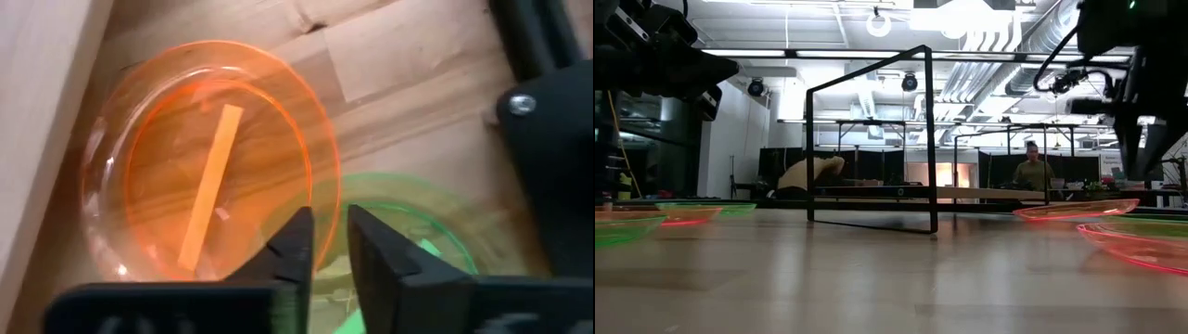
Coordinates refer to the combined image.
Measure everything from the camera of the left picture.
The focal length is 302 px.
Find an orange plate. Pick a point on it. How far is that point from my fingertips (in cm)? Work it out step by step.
Where the fingertips would meet: pixel (332, 218), depth ≈ 10.9 cm
Orange plate: pixel (167, 167), depth ≈ 19.0 cm
Ahead = object depth − fingertip depth = 19.0 − 10.9 = 8.1 cm
Right of the fingertips ≈ -9.6 cm
Down from the fingertips ≈ -1.8 cm
Distance = √(ahead² + right² + down²) = √(8.1² + (-9.6)² + (-1.8)²) = 12.7 cm
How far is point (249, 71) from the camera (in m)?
0.182
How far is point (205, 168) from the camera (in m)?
0.187
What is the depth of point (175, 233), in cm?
19.0
